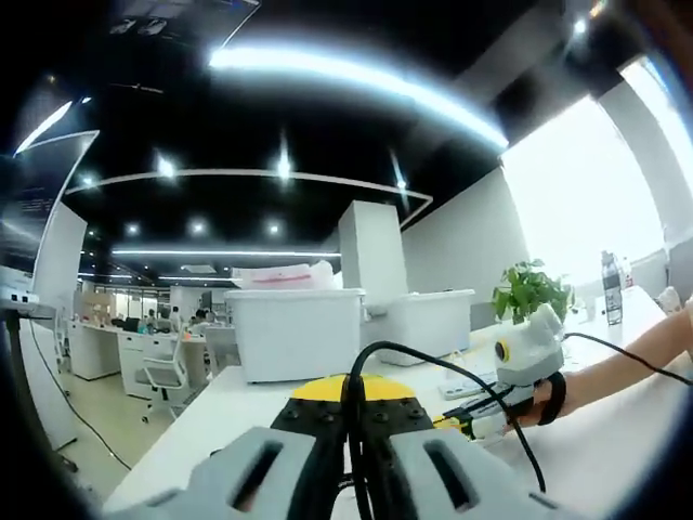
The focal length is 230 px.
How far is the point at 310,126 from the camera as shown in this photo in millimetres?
2180

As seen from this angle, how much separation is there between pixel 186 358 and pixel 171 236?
3420 mm

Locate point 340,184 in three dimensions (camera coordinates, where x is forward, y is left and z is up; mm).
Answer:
(3330, 216, 1203)

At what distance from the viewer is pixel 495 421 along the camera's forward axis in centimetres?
14.4

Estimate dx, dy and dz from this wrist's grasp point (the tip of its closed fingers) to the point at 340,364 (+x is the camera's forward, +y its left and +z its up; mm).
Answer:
(531, 41, -259)

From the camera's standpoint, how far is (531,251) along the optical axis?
2039 mm

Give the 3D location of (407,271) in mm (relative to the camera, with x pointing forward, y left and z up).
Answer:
(4444, -1048, -149)

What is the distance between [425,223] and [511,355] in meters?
4.067

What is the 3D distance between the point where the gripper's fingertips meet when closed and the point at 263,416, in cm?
36.4

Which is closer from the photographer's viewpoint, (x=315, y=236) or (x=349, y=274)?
(x=349, y=274)

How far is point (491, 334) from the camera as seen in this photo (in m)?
1.007

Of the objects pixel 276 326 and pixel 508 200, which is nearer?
pixel 276 326

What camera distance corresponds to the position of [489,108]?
178.0cm

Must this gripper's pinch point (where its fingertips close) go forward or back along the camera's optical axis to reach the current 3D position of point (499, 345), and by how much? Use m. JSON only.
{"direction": "forward", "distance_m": 0.078}

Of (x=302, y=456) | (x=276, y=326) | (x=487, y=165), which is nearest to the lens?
(x=302, y=456)

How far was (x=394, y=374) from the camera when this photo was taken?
2.068ft

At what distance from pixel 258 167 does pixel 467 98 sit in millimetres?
2687

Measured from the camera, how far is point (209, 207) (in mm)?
3297

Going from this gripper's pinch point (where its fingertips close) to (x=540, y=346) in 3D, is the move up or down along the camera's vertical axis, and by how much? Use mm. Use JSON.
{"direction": "down", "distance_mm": 33}

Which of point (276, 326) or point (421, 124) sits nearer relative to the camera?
point (276, 326)

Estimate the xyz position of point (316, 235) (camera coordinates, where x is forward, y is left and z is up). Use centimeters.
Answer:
(479.4, 80.8, 60.0)

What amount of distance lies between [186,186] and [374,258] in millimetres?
3092

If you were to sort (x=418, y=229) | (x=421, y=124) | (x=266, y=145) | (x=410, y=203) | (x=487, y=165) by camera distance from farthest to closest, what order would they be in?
1. (x=418, y=229)
2. (x=410, y=203)
3. (x=487, y=165)
4. (x=266, y=145)
5. (x=421, y=124)

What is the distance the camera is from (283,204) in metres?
3.639

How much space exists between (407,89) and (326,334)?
6.174ft

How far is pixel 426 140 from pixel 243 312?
8.949ft

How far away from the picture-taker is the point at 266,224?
416.6 cm
